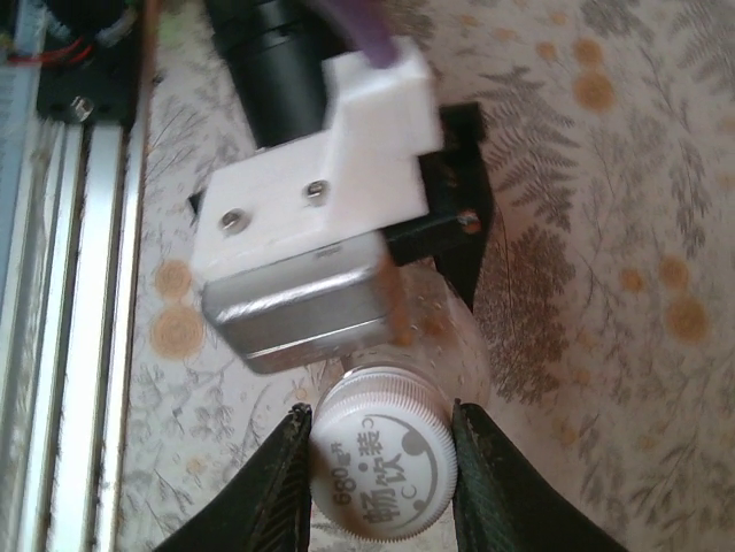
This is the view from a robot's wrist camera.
Depth of point (76, 29) from the viewer? Tell me briefly.
Approximately 342 mm.
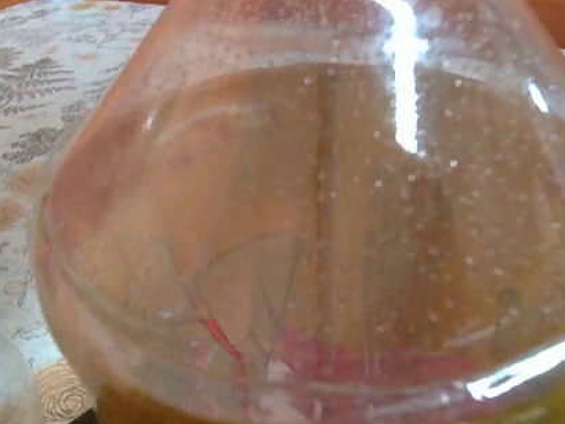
Depth of point (44, 185) from the viewer? Tell me briefly.
Approximately 313 mm.
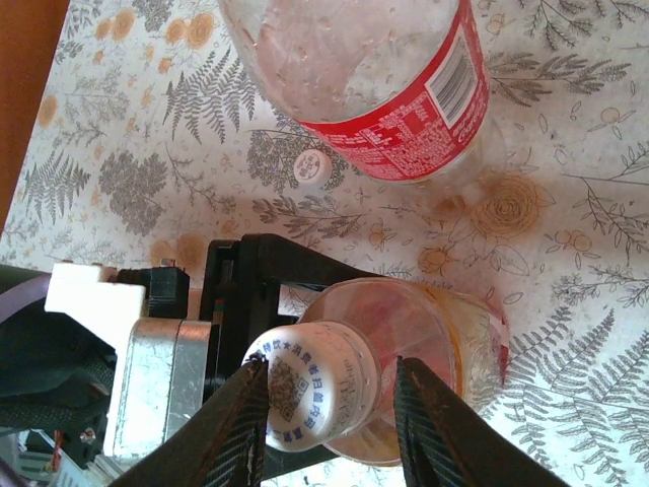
Depth of point (511, 39) from the viewer? Tell me briefly.
Approximately 263 mm.
